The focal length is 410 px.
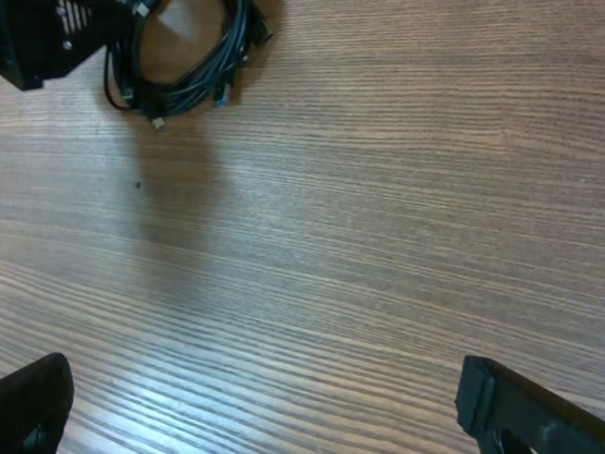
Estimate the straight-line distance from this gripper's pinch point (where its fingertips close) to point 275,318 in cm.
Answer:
17.9

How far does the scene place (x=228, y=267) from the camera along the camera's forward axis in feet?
0.934

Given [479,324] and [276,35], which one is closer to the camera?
[479,324]

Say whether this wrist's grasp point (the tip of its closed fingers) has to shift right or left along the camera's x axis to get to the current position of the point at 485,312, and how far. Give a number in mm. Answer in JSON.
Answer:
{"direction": "right", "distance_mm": 107}

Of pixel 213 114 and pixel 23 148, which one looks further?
pixel 23 148

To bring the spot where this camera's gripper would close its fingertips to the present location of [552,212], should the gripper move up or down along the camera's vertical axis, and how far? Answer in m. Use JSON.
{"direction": "up", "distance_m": 0.042}

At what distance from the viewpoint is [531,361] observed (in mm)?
223

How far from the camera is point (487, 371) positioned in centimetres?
9.1

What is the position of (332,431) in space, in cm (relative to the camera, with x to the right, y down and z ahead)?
(1.8, 12.8, 25.6)

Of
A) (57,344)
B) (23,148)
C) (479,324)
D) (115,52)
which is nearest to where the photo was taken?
(479,324)

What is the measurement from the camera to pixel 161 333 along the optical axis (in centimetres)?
30.2

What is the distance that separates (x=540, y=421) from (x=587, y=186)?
186mm

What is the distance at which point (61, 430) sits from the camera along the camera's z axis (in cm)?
8.7

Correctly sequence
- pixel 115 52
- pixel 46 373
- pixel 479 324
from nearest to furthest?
pixel 46 373
pixel 479 324
pixel 115 52

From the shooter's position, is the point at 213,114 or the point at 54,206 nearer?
the point at 213,114

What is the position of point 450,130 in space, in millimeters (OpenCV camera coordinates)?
(84, -55, 240)

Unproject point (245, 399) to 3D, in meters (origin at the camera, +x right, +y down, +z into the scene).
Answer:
(-0.040, 0.118, 0.277)

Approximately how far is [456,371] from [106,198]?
0.283 metres

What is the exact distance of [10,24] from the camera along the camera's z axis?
0.213 metres

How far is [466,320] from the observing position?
23.4 cm

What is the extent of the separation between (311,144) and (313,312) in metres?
0.108

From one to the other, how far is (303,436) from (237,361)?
6.4 cm

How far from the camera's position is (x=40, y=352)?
34.5 centimetres

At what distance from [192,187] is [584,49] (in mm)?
247

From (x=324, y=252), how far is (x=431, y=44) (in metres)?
0.139

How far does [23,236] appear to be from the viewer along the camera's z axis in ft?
1.172

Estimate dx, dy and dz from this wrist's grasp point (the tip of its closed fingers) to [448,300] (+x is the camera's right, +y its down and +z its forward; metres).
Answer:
(0.089, 0.007, 0.143)
